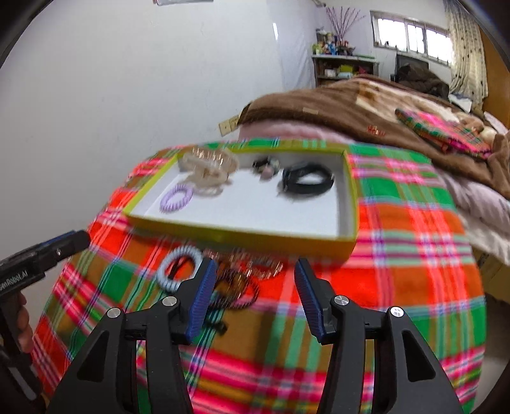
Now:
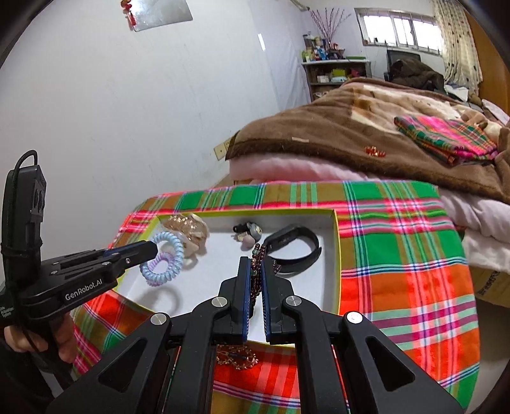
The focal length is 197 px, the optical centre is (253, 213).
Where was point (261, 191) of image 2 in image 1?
[277, 142]
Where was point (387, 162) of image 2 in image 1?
[386, 139]
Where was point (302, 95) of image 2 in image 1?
[308, 86]
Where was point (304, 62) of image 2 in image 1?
[314, 55]
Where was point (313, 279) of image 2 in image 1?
[328, 204]
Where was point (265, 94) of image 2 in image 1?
[273, 79]
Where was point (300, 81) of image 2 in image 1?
[307, 72]
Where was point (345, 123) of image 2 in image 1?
[350, 106]
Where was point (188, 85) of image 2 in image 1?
[202, 61]
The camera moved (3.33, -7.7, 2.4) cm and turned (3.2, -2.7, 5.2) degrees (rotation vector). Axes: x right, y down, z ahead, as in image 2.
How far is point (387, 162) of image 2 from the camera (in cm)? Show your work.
Match in image 1: (386, 139)
Lens distortion: too large to triangulate
Depth ≈ 32.8 cm
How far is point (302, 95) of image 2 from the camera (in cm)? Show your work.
Match in image 1: (308, 86)
Lens distortion: too large to triangulate
Depth ≈ 177.3 cm
